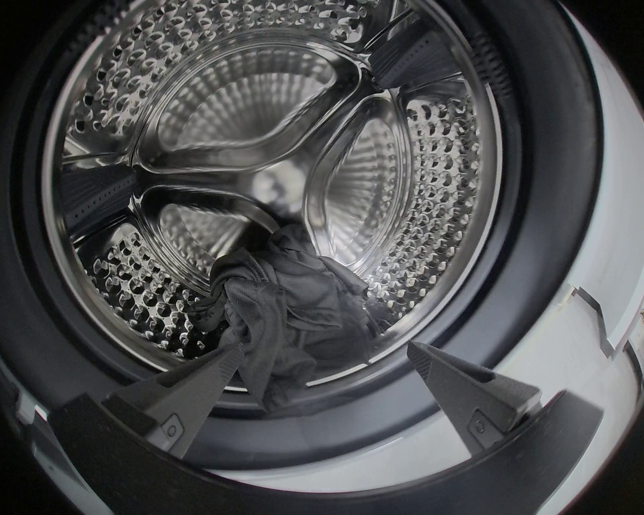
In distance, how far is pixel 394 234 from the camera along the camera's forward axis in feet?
1.109

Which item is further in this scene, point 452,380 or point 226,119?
point 226,119

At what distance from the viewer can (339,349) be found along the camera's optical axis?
6.52 inches

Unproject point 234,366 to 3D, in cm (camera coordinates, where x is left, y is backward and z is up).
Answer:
(5.0, -8.4, -6.3)

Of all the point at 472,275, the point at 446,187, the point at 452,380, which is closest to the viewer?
the point at 452,380

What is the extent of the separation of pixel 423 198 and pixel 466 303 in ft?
0.685

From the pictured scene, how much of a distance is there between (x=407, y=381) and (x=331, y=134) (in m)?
0.312

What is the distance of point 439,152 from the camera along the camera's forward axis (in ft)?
0.664

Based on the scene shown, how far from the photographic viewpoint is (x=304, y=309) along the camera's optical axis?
0.160 metres

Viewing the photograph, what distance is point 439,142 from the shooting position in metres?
0.194

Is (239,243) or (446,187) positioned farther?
(239,243)

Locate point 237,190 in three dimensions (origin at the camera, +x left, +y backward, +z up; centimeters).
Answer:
(11.9, -22.4, 9.3)

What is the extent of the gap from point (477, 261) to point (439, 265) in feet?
0.431

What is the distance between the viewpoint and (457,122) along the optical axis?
150 mm

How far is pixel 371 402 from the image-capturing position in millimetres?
124

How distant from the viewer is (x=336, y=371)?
151mm

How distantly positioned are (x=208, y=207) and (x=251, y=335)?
215 mm

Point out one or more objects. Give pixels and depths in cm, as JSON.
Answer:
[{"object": "washing machine drum", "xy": [267, 100], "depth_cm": 18.3}]
